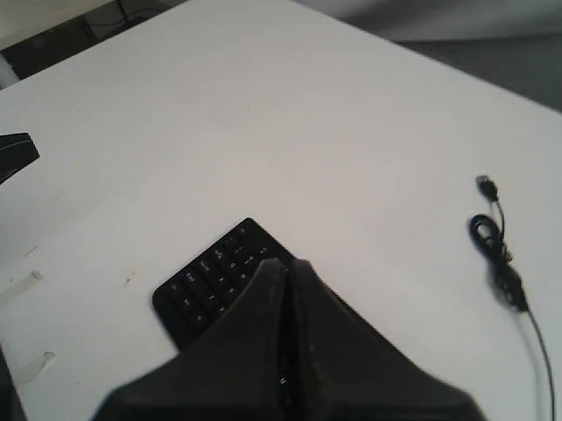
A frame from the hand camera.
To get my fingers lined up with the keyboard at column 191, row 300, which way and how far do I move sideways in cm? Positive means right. -9.1
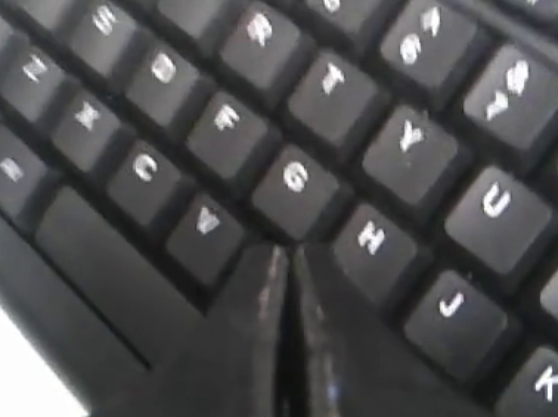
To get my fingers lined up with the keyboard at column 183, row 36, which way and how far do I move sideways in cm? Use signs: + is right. -2.2
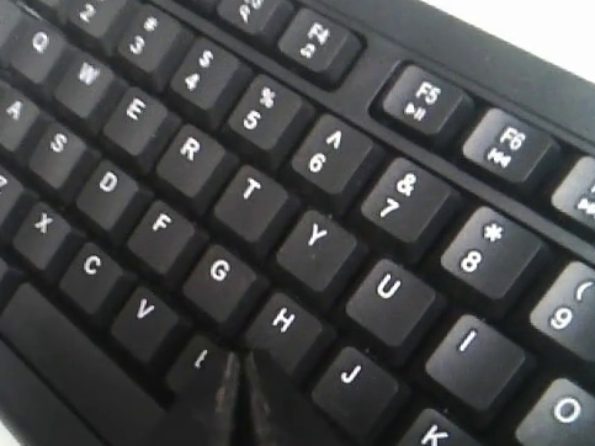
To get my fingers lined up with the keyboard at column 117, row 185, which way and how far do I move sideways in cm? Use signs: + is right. -3.0
